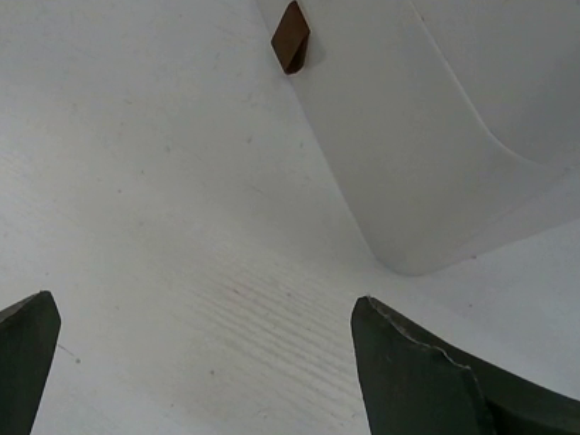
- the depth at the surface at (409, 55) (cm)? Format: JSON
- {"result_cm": 19.5}
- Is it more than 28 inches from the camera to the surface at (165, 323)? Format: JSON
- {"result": false}
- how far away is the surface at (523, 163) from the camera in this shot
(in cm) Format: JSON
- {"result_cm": 17.2}
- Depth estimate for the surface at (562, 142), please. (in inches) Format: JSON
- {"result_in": 6.2}
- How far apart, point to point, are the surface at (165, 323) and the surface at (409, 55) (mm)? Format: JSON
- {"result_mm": 184}
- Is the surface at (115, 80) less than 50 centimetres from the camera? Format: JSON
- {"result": true}
